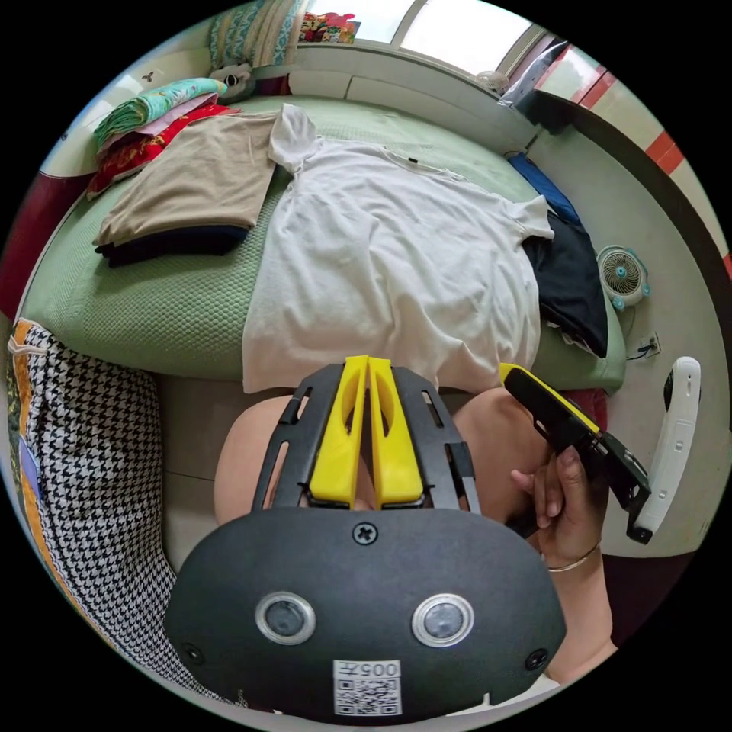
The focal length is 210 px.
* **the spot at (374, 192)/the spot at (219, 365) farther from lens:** The spot at (374, 192).
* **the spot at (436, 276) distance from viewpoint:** 29.0 cm.
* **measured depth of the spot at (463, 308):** 29.3 cm.
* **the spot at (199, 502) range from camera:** 51.0 cm.
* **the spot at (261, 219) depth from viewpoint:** 26.5 cm.
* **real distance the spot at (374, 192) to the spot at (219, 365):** 40.5 cm.
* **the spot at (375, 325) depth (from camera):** 26.9 cm.
